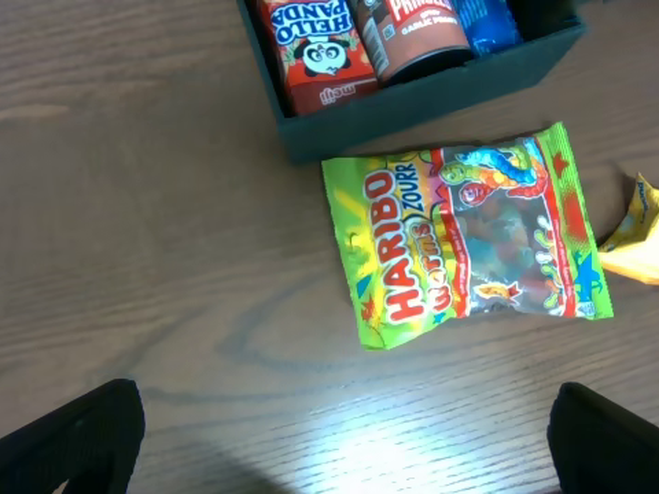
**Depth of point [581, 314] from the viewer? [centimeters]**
29.8 cm

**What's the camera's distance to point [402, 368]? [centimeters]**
32.1 cm

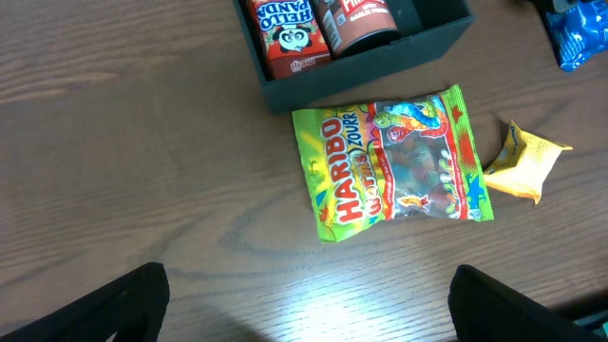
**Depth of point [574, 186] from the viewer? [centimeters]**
32.9 cm

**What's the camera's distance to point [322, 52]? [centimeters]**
29.7 cm

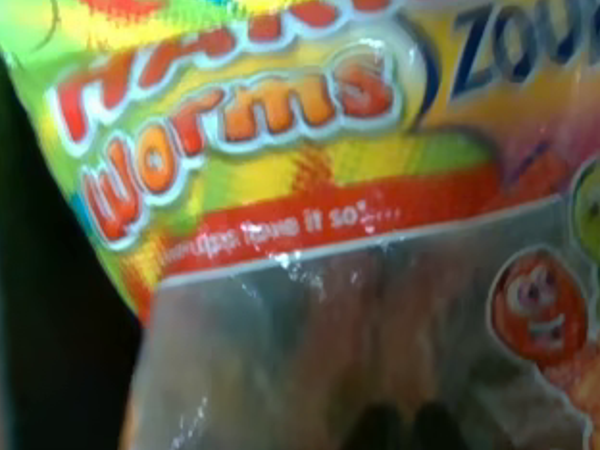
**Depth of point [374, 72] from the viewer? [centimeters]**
9.8 cm

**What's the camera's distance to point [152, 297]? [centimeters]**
10.5 cm

